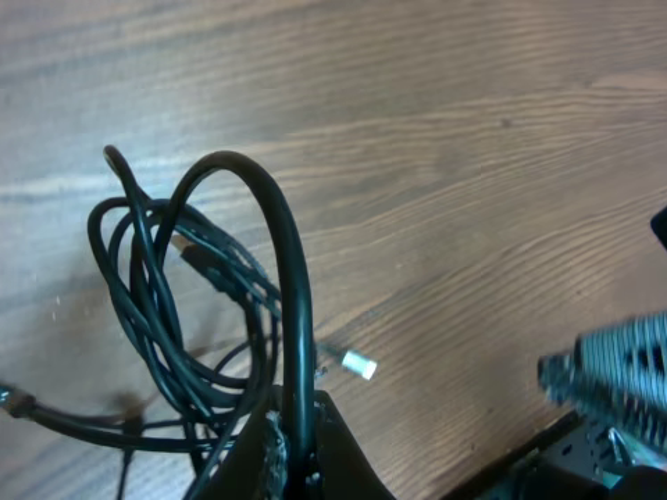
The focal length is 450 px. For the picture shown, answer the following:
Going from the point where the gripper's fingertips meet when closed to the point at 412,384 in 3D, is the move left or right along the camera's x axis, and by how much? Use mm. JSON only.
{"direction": "right", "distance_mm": 81}

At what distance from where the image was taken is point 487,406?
47.4cm

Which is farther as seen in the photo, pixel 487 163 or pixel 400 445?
pixel 487 163

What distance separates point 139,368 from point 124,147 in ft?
0.535

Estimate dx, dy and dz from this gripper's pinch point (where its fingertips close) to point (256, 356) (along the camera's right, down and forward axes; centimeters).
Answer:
(-5.4, 5.0, 26.1)

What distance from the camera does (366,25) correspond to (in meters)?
0.440

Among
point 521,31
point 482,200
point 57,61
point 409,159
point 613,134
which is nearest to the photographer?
point 57,61

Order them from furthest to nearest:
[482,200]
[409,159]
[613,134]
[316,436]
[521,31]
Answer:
[613,134]
[521,31]
[482,200]
[409,159]
[316,436]

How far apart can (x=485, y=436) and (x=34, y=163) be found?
47.3 centimetres

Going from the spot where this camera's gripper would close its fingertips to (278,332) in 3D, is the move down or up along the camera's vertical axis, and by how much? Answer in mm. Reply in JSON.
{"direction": "down", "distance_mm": 34}

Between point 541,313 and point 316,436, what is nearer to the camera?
point 316,436

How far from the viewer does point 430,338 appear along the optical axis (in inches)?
17.55

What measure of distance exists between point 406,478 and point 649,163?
54.8 cm

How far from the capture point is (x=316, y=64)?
1.344ft

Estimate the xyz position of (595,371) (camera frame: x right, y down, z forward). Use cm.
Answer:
(10.6, 4.9, 18.9)

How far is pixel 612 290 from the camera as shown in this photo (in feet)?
1.928

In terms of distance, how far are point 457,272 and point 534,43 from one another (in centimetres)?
30.6

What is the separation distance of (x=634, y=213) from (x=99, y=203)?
64.8 cm

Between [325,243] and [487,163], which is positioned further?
[487,163]

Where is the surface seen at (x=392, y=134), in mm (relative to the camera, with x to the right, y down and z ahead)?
(57, -113, 444)

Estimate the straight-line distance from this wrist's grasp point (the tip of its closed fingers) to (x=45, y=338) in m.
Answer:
0.273

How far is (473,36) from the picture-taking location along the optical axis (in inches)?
19.98

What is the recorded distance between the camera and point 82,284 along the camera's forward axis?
1.001 ft

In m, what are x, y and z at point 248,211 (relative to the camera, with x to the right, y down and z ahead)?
(-0.071, -0.031, 0.368)

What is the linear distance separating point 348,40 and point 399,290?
242 millimetres

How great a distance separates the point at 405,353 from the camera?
431 mm

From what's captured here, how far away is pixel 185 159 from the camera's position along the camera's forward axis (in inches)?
13.66
